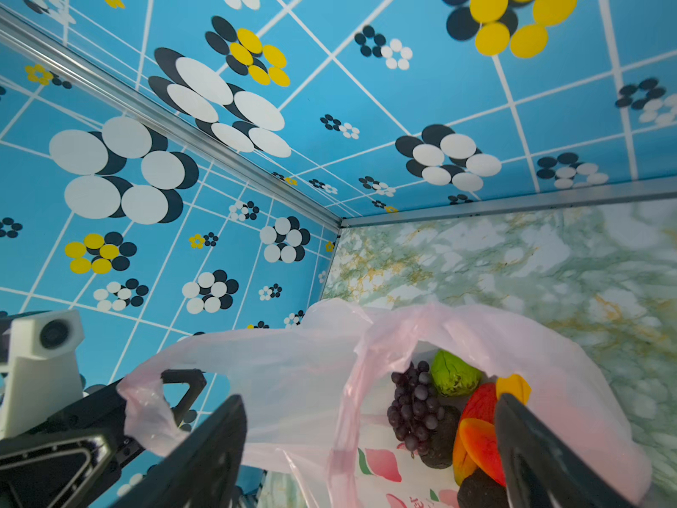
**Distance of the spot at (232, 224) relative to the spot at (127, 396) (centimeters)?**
I get 53.9 centimeters.

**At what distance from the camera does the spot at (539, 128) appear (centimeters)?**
I'd say 35.1 centimeters.

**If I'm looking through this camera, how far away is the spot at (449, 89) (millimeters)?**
Roughly 353 millimeters from the viewpoint.

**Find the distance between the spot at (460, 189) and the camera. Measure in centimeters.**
Looks like 52.6 centimeters.

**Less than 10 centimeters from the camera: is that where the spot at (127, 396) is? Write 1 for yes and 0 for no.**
0

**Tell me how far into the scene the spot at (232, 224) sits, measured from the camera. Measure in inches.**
Roughly 29.3 inches.

